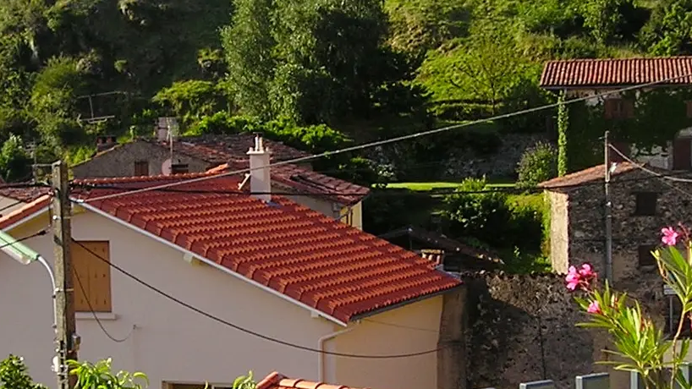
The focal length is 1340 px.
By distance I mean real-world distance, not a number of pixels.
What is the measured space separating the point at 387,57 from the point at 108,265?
30.8m

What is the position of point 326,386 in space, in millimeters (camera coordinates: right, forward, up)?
(-123, 8609, -1246)

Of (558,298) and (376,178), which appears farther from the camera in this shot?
(376,178)

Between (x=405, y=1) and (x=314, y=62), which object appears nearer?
(x=314, y=62)

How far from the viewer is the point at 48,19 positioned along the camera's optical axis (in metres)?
60.3

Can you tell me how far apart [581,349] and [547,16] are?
1334 inches

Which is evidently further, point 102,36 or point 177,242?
point 102,36

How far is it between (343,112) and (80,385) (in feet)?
128

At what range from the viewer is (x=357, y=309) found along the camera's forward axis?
15.3m

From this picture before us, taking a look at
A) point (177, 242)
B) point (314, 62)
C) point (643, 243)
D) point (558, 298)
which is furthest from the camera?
point (314, 62)

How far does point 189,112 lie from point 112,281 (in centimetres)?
3568

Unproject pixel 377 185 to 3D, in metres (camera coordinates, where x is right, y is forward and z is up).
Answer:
(0.84, 35.73, 0.23)

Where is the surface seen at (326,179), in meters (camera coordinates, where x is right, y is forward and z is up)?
(-0.39, 25.80, 0.28)

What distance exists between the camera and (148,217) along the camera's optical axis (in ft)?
52.0

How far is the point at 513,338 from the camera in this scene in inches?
795

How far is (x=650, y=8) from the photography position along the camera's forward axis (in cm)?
5245

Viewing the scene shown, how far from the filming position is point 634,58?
43.6 metres

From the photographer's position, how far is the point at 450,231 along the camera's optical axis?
32.6m

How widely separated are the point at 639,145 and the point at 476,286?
70.3ft

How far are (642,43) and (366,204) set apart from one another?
20.8 meters

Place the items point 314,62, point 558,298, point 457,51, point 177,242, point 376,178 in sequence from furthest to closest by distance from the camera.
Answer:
point 457,51
point 314,62
point 376,178
point 558,298
point 177,242

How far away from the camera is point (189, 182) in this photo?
65.2 ft

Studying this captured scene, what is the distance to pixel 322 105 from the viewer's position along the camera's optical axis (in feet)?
146
